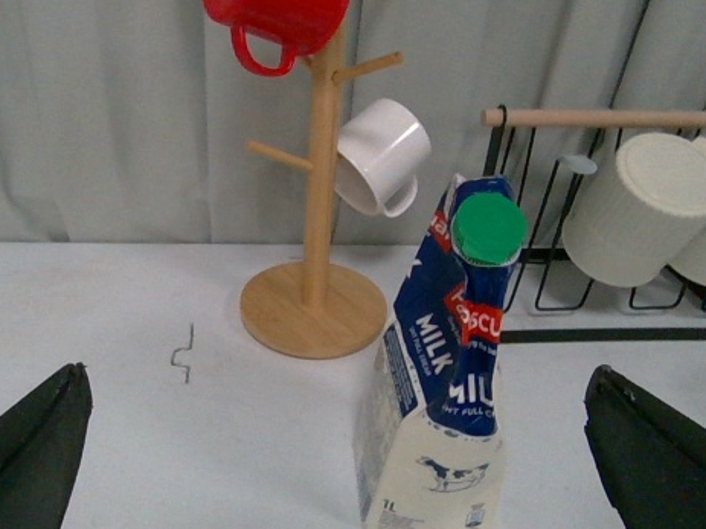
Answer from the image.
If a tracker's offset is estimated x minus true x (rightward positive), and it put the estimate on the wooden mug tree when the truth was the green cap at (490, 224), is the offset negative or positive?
Negative.
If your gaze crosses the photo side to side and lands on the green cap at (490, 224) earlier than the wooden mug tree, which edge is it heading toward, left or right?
Left.
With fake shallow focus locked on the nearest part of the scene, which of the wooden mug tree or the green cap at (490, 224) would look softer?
The wooden mug tree.
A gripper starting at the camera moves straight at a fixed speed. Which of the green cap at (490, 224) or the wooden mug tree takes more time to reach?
The wooden mug tree.
